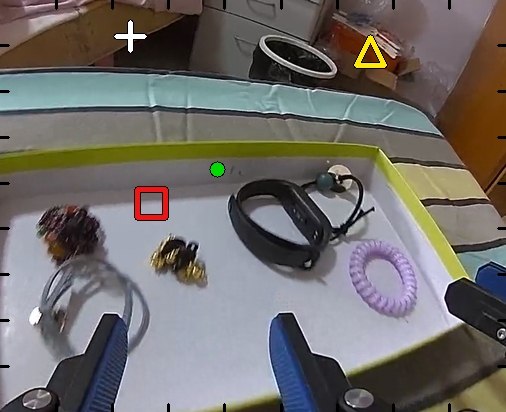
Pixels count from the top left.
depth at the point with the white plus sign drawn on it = 96 centimetres
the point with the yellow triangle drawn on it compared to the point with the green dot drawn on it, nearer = the point with the green dot drawn on it
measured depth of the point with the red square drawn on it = 23 centimetres
